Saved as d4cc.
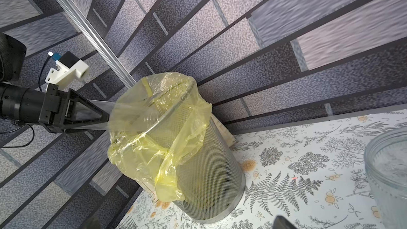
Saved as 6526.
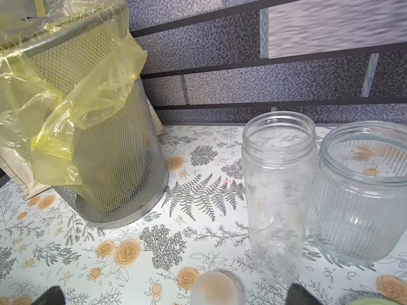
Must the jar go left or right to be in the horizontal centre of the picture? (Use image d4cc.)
left

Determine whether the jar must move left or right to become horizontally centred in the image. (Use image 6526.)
left

